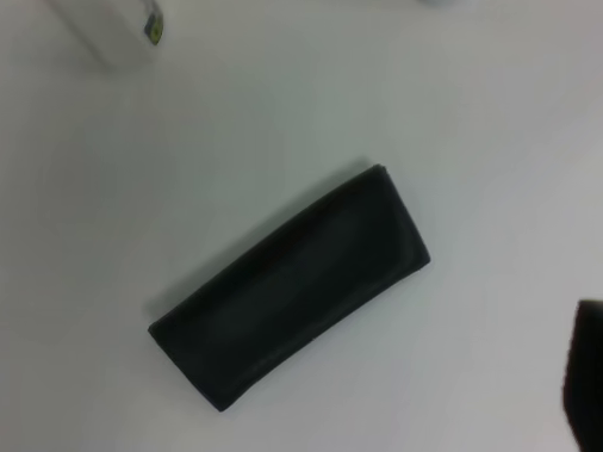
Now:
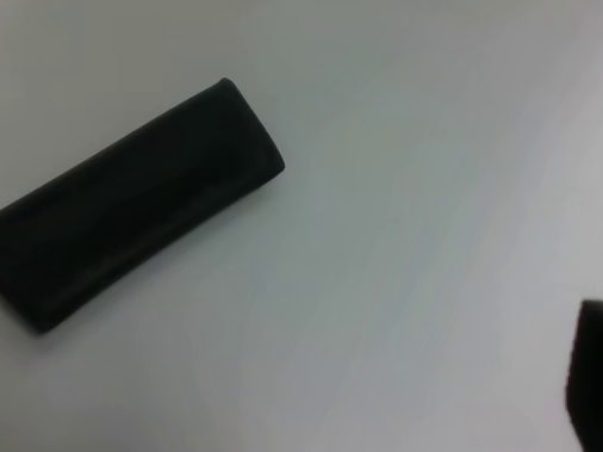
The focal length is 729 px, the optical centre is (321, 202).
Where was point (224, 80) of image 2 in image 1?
[377, 166]
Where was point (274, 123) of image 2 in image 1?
[426, 192]
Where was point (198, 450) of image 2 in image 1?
out of view
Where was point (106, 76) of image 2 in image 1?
[270, 125]
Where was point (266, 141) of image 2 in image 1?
[416, 235]
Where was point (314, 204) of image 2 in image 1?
[456, 291]
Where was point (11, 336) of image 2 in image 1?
[195, 396]
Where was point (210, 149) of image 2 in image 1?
[363, 244]
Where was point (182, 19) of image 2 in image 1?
[344, 53]
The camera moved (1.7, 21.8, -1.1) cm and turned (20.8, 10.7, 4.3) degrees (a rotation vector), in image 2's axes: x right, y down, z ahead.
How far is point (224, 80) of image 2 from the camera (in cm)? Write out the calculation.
Match in image 1: (377, 166)
Lens distortion: small
Corrected for the turn = (377, 166) rotated by (-20.8, -10.7, -4.3) degrees = (246, 440)
Parallax in y = 440 - 80 = 360 px
Pixels from centre = 440 - 202 = 238 px
Depth = (focal length * move down - pixels from centre * move ahead) / parallax = (729 * 21.8 - 238 * (-1.1)) / 360 = (15892.2 - (-261.8)) / 360 = 16154 / 360 = 44.9 cm
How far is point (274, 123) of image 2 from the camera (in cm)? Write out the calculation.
Match in image 1: (426, 192)
Lens distortion: small
Corrected for the turn = (426, 192) rotated by (-20.8, -10.7, -4.3) degrees = (299, 464)
Parallax in y = 464 - 123 = 341 px
Pixels from centre = 464 - 202 = 262 px
Depth = (focal length * move down - pixels from centre * move ahead) / parallax = (729 * 21.8 - 262 * (-1.1)) / 341 = (15892.2 - (-288.2)) / 341 = 16180.4 / 341 = 47.4 cm
